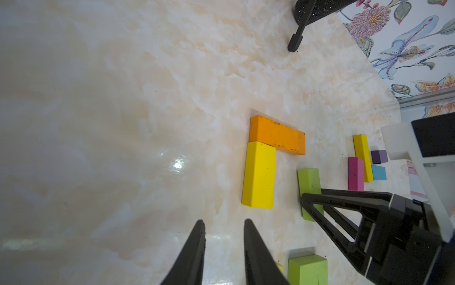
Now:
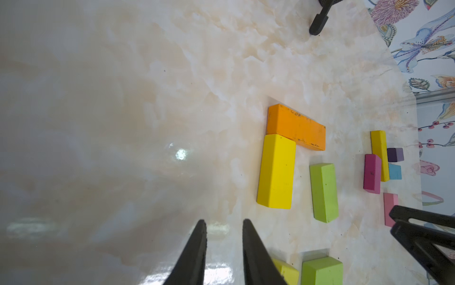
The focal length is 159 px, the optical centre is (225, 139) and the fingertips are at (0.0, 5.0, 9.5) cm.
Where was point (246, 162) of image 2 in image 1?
[231, 167]
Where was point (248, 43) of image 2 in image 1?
[230, 63]
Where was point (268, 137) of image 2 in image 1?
[250, 144]
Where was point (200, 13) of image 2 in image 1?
[186, 40]
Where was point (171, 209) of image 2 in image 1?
[162, 210]
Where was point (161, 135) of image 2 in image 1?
[153, 145]
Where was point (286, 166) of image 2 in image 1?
[267, 170]
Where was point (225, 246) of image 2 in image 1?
[212, 243]
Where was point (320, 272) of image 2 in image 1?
[304, 267]
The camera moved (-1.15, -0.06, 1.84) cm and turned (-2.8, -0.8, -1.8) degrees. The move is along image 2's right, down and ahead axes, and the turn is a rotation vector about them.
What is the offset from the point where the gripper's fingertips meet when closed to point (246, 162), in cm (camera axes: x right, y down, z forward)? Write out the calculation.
Match in image 1: (231, 167)
Lens distortion: small
Without the rotation = (231, 167) rotated by (2.8, 0.8, 1.8) degrees = (232, 159)
Parallax in x = 232 - 246 = -14 px
Pixels from centre = 232 - 225 = 7 px
Depth = (focal length · move right - pixels from centre · move ahead) / parallax = (159 · (-1.15) - 7 · 1.84) / (-14) = (-182.85 - 12.88) / (-14) = -195.73 / (-14) = 14.0 cm
Right of the camera = (x - centre x) · depth / focal length = (246 - 225) · 14.0 / 159 = 1.8 cm
Down from the camera = (y - centre y) · depth / focal length = (162 - 139) · 14.0 / 159 = 2.0 cm
Offset = (right, down, depth) - fingertips = (1.8, 2.0, 14.0) - (0.0, 5.0, 9.5) = (1.8, -3.0, 4.5) cm
Is that point where the fingertips would close? no
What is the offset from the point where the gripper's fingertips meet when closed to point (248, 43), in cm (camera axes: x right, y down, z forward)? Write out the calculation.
Match in image 1: (230, 63)
Lens distortion: small
Without the rotation = (230, 63) rotated by (2.8, 0.8, 1.8) degrees = (235, 53)
Parallax in x = 235 - 248 = -13 px
Pixels from centre = 235 - 225 = 10 px
Depth = (focal length · move right - pixels from centre · move ahead) / parallax = (159 · (-1.15) - 10 · 1.84) / (-13) = (-182.85 - 18.4) / (-13) = -201.25 / (-13) = 15.5 cm
Right of the camera ≈ 2.3 cm
Down from the camera ≈ -8.7 cm
Offset = (right, down, depth) - fingertips = (2.3, -8.7, 15.5) - (0.0, 5.0, 9.5) = (2.3, -13.7, 6.0) cm
Is that point where the fingertips would close? no
